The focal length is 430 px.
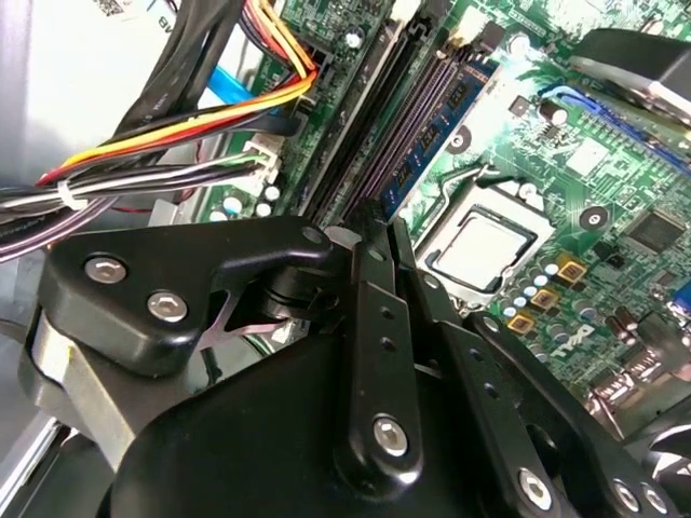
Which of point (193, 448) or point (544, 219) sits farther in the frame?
point (544, 219)

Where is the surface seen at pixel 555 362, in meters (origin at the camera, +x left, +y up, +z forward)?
(-0.120, -0.060, 0.240)

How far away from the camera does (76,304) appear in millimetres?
69

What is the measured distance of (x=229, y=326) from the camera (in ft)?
0.36

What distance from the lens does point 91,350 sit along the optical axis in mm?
72

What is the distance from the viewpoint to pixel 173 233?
9.2 centimetres

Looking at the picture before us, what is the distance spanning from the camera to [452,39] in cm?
13.9

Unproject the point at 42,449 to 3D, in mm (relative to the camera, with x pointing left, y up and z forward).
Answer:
(125, -80, 175)

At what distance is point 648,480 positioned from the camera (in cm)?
8.6

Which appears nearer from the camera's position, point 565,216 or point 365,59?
point 365,59

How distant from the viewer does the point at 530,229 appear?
18.8 cm

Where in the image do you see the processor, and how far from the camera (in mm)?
(486,242), 192 mm

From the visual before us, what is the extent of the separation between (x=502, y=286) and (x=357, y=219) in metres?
0.09

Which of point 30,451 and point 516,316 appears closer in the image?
point 30,451

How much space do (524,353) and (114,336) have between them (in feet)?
0.32

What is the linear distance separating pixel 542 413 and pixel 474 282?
10.7 cm

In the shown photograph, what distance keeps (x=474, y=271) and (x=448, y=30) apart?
4.11 inches

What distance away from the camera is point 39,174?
204 mm
